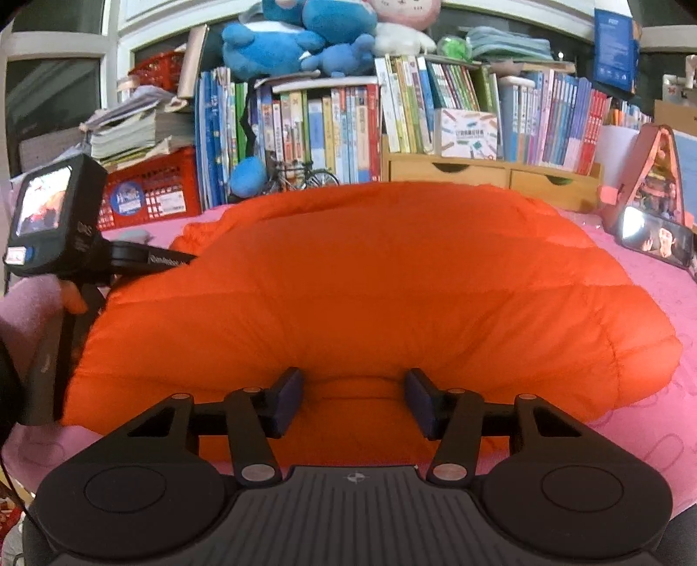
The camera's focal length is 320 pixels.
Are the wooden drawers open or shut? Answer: The wooden drawers are shut.
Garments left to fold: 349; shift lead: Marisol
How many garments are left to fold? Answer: 349 garments
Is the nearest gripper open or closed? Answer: It's open.
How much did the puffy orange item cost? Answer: I can't tell its price from the photo.
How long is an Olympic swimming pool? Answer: 50 metres
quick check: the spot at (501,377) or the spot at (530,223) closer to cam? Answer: The spot at (501,377)
